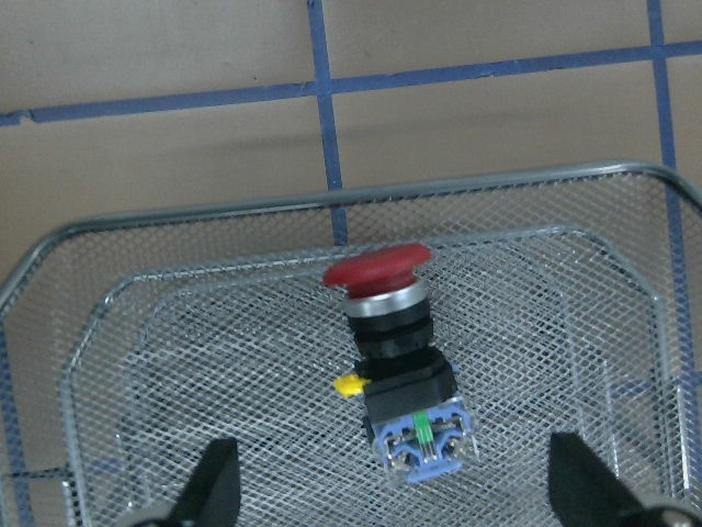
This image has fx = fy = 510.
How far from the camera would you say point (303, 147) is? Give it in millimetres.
It's about 349 millimetres away.
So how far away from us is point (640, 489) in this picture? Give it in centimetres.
34 centimetres or so.
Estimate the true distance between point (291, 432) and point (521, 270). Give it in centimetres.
19 centimetres or so.
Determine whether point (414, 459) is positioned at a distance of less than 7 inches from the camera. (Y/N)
N.
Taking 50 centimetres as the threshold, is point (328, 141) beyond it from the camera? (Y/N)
N.
